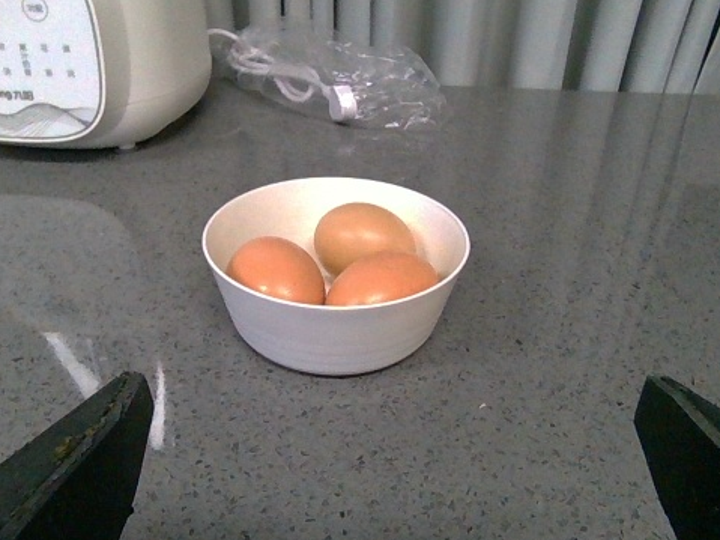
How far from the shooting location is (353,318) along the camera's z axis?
225mm

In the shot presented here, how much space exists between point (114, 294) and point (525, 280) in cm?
21.8

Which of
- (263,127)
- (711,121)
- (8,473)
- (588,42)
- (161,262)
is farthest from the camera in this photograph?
(588,42)

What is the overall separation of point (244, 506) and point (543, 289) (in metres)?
0.197

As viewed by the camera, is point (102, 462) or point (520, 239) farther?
point (520, 239)

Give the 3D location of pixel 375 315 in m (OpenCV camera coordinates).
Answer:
(0.005, 0.017, 0.225)

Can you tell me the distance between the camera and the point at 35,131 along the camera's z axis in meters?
0.417

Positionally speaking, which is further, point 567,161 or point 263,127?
point 263,127

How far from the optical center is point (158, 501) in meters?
0.202

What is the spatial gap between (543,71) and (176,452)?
59.9cm

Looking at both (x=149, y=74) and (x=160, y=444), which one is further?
(x=149, y=74)

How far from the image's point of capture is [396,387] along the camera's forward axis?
10.04 inches

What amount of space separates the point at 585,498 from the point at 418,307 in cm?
8.8

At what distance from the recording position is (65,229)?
1.182ft

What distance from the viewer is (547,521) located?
0.203m

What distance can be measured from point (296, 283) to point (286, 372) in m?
0.040

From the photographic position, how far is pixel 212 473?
0.213 meters

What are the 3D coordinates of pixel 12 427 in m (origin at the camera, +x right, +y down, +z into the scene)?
(-0.134, 0.061, 0.225)

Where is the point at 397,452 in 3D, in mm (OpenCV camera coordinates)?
(14, 68, 225)

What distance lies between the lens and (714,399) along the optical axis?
0.847 feet

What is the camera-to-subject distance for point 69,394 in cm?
24.2

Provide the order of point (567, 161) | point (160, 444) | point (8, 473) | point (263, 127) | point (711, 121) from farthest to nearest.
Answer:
point (711, 121) → point (263, 127) → point (567, 161) → point (160, 444) → point (8, 473)

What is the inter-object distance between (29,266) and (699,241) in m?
0.399
